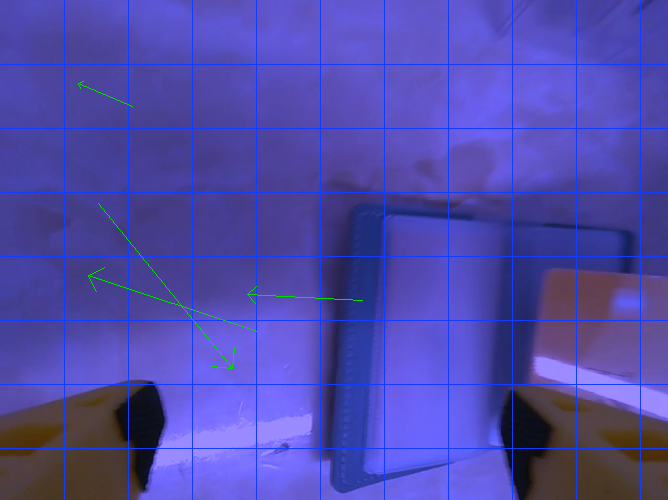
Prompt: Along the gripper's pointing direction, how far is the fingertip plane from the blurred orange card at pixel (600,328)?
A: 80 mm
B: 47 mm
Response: B

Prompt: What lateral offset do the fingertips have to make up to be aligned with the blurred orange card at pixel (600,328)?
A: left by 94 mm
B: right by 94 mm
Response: B

